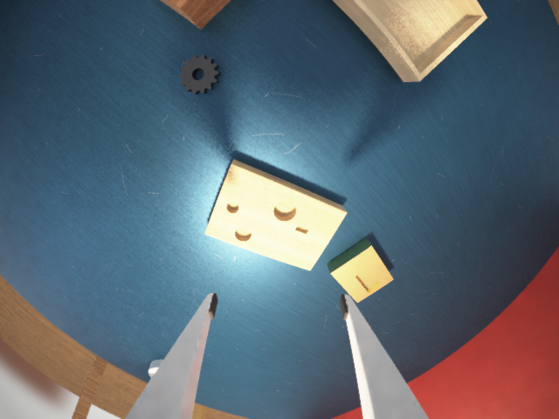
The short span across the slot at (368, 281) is 1.6 cm.
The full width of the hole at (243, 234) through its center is 1.5 cm.
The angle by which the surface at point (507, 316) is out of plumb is 1 degree.
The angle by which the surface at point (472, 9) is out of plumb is 1 degree.
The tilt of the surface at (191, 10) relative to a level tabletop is 90 degrees.
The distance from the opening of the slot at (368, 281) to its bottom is 0.5 cm.
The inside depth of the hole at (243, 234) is 0.6 cm.
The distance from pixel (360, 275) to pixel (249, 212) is 13.8 cm.
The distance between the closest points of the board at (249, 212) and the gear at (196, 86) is 5.9 cm.
